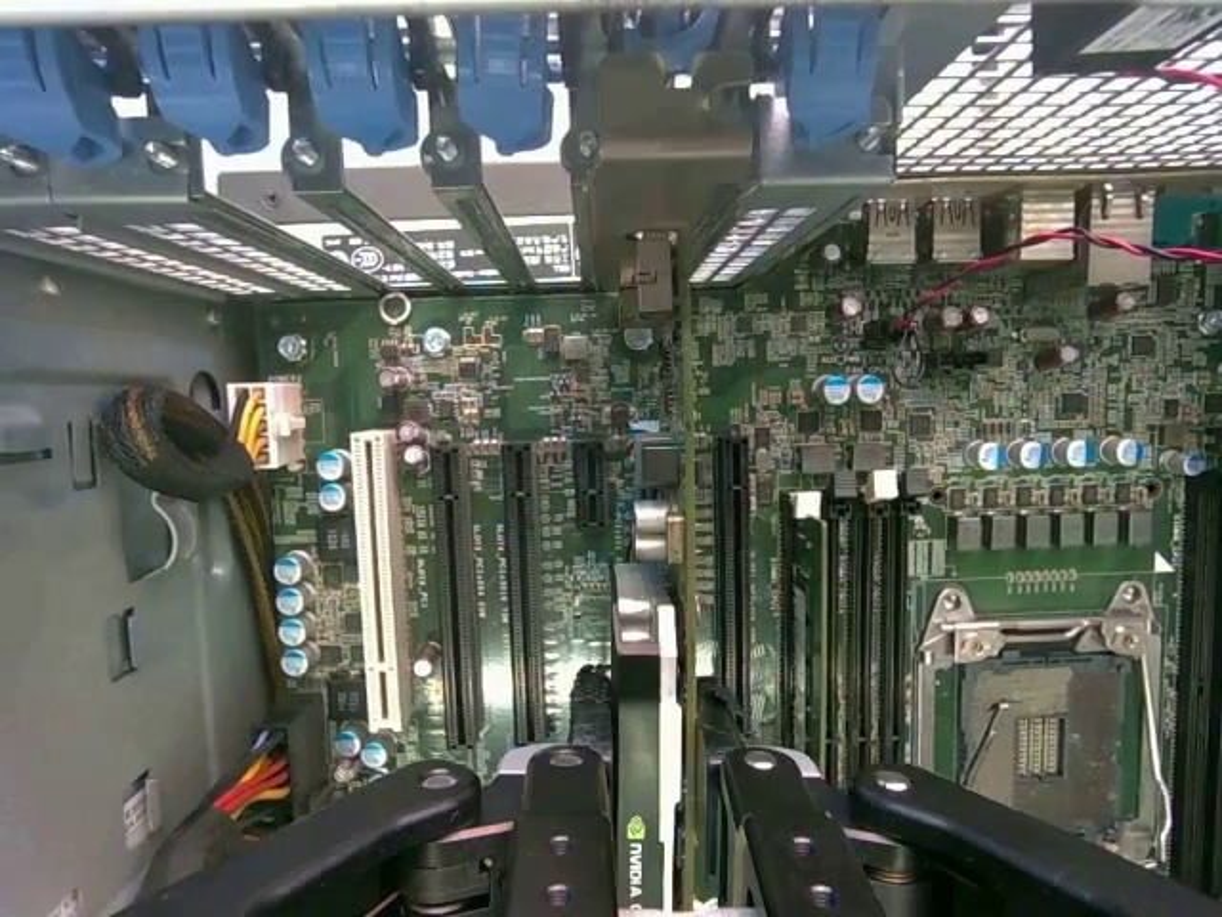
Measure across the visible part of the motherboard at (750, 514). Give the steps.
True size ≈ 27.3 cm
Edges: (282, 469), (1184, 557)
Size in pixels = √((1184 - 282)² + (557 - 469)²) = 906 px
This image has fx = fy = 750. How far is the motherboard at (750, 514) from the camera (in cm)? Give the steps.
Depth = focal length × true size / size in pixels = 750 × 27.3 / 906 = 22.6 cm
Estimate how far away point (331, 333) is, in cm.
21.6
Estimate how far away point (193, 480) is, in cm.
16.3
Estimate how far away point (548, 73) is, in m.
0.100
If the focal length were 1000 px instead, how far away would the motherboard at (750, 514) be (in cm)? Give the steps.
Depth = focal length × true size / size in pixels = 1000 × 27.3 / 906 = 30.1 cm
